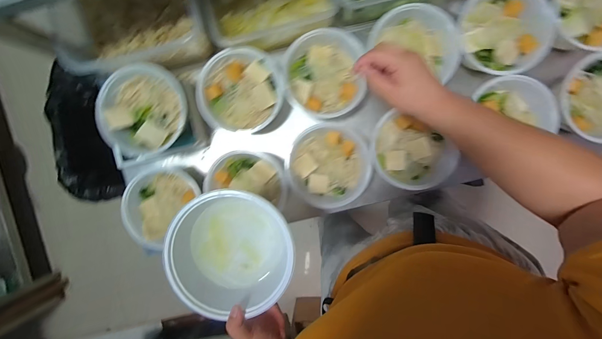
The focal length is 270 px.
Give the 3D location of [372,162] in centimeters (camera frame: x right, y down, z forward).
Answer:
(14.0, -1.3, 54.2)

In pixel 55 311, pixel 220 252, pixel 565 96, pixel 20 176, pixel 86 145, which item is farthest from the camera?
pixel 55 311

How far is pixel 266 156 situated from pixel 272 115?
84 mm

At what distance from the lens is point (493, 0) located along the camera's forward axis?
0.534 meters

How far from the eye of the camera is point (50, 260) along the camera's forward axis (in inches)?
58.60

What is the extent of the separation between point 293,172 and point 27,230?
1621mm

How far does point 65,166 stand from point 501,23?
48.53 inches

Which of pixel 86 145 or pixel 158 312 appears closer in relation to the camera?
pixel 86 145

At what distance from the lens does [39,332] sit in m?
1.533

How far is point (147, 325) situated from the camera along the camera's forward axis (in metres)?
1.708

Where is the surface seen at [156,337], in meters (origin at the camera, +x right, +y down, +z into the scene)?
(-0.772, 0.897, 1.467)

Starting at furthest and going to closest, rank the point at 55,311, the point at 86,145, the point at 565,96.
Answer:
the point at 55,311 → the point at 86,145 → the point at 565,96

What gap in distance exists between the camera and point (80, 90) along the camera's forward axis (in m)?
0.916

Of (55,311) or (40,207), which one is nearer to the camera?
(40,207)

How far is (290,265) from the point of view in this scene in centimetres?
38.9

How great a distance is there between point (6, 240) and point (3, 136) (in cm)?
51.6

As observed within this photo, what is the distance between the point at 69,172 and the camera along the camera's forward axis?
0.902 metres

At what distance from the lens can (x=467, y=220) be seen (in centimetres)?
51.3

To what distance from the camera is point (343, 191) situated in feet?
1.858

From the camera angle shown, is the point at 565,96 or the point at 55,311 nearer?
the point at 565,96

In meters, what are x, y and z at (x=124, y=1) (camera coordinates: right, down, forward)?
(-0.347, -0.330, 0.541)

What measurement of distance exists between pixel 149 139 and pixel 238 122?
0.563 ft

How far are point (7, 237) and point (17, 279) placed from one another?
0.235 meters
